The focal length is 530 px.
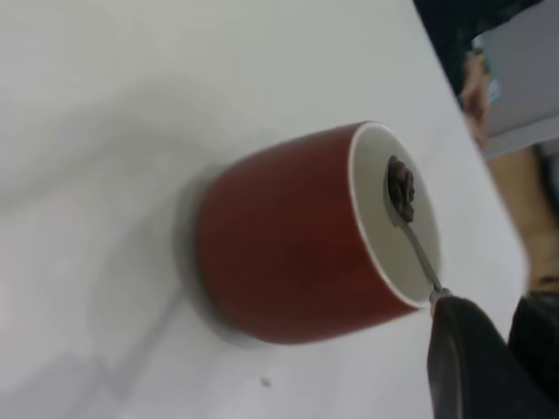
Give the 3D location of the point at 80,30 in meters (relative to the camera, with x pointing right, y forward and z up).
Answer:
(-0.089, 0.235, 0.081)

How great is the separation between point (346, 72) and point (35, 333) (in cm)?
34.0

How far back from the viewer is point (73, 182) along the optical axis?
0.212 m

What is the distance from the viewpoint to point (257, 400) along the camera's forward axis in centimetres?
25.9

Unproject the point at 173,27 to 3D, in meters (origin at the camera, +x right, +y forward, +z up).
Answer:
(-0.059, 0.285, 0.100)

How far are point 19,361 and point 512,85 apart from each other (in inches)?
52.83

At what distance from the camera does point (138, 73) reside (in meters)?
0.256

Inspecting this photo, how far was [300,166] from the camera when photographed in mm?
215

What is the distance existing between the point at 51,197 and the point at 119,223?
0.030m

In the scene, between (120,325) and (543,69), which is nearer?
(120,325)

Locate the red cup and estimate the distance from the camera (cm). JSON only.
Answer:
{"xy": [288, 236], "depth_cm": 20.8}

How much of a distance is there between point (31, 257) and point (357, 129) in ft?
0.438

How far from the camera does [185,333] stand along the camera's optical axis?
0.772 feet

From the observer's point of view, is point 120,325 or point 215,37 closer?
point 120,325

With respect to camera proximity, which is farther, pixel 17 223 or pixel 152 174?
pixel 152 174

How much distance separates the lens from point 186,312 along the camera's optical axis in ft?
0.782

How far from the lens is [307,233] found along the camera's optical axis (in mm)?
205

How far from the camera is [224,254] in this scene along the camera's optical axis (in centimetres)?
22.5

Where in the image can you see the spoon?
[418, 254]
